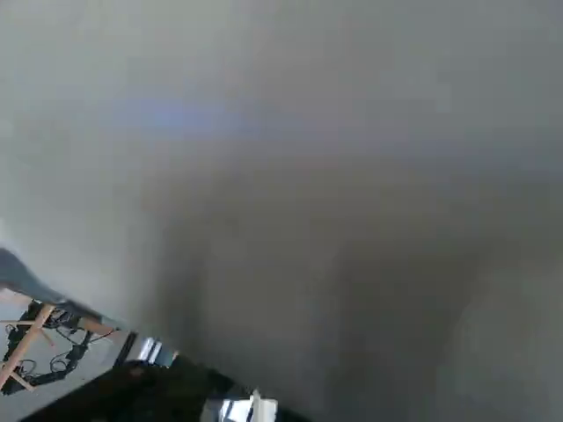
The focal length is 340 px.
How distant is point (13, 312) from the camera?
0.95 m

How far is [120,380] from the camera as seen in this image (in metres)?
0.09

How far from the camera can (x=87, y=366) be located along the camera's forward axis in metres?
1.24

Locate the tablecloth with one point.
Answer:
(281, 177)

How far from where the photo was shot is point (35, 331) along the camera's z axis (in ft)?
2.89

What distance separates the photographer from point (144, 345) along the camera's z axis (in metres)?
0.36

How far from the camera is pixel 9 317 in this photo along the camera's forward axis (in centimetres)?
95.3

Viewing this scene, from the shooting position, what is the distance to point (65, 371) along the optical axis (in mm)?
1157
